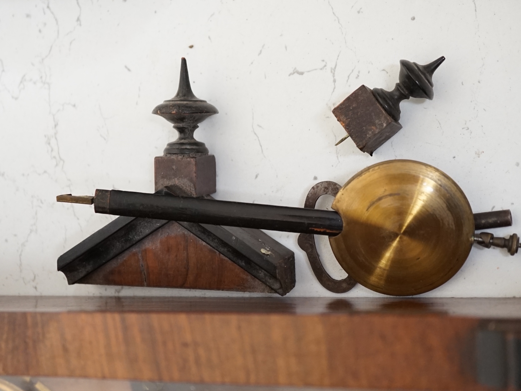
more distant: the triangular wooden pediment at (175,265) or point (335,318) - the triangular wooden pediment at (175,265)
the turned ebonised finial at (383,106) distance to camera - 465 millimetres
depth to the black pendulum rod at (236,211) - 454 millimetres
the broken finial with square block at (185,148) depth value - 491 millimetres
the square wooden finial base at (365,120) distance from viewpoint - 467 millimetres
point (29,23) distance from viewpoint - 533 millimetres
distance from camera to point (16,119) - 541 millimetres
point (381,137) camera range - 471 millimetres
